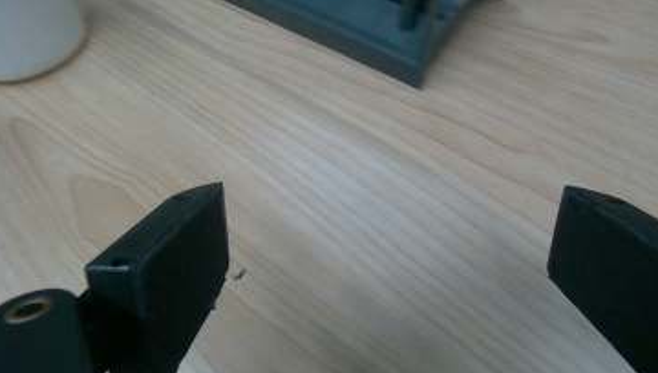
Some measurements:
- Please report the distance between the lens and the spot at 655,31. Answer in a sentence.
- Relative to the camera, the spot at 655,31 sits at a depth of 0.199 m.
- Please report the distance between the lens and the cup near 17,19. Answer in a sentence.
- Relative to the camera, the cup near 17,19 sits at a depth of 0.198 m.
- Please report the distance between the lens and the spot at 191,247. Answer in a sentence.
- Relative to the camera, the spot at 191,247 sits at a depth of 0.076 m.
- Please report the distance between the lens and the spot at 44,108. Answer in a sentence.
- Relative to the camera, the spot at 44,108 sits at a depth of 0.207 m.
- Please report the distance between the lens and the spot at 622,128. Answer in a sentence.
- Relative to the camera, the spot at 622,128 sits at a depth of 0.166 m.
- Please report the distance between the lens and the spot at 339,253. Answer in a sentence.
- Relative to the camera, the spot at 339,253 sits at a depth of 0.147 m.
